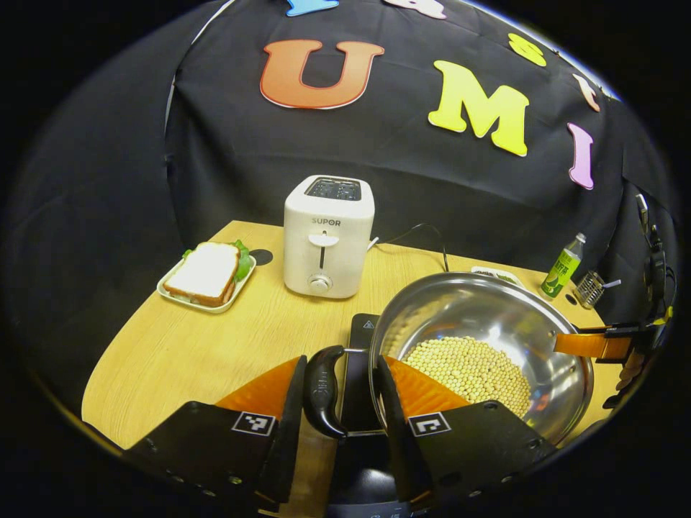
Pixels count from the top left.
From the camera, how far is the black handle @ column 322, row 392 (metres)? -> 0.104
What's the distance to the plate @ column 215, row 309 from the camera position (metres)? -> 0.271
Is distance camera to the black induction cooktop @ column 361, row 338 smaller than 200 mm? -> Nope
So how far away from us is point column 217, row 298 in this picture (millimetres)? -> 267
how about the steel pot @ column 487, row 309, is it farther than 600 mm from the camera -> Nope
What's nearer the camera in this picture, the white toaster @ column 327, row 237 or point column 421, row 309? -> point column 421, row 309
